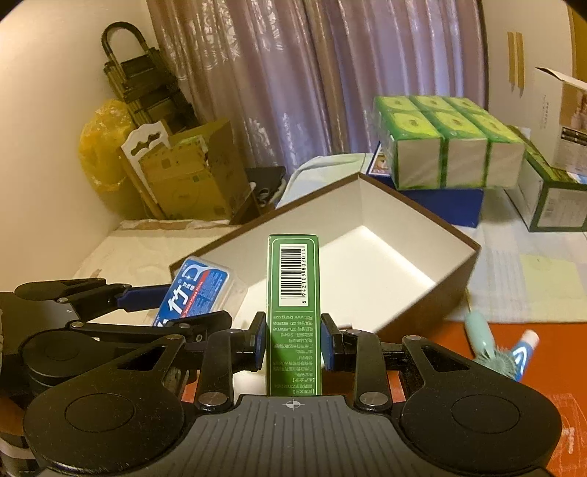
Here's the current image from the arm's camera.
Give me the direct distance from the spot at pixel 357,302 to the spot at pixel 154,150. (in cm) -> 125.2 cm.
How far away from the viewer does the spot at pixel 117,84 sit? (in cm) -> 112.9 cm.
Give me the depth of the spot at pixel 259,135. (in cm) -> 165.9 cm.
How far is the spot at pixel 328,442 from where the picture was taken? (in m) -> 0.044 m.
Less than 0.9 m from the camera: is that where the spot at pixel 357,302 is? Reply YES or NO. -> YES.
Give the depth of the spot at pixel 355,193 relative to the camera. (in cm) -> 46.1 cm.
